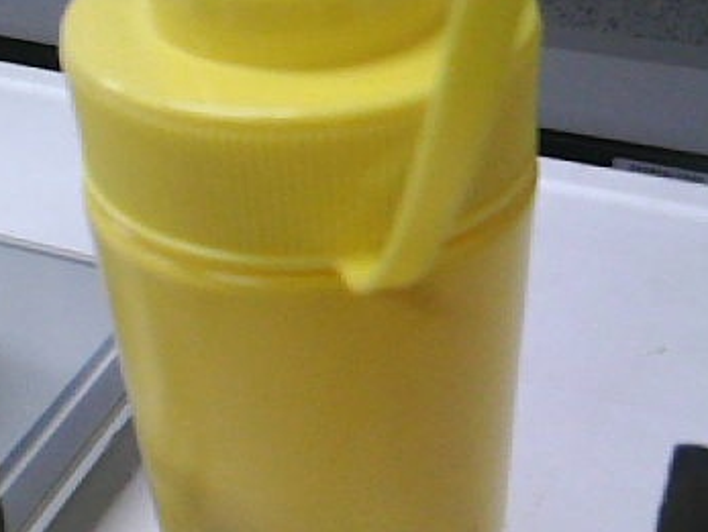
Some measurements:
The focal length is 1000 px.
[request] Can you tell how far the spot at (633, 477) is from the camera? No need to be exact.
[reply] roughly 27cm
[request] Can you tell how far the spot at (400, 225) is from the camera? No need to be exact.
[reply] roughly 11cm
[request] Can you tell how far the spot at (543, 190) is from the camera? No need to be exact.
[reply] roughly 39cm
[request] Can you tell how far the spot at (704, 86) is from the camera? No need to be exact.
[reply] roughly 38cm
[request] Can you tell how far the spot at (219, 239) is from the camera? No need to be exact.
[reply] roughly 12cm
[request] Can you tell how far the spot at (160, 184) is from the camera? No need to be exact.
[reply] roughly 12cm
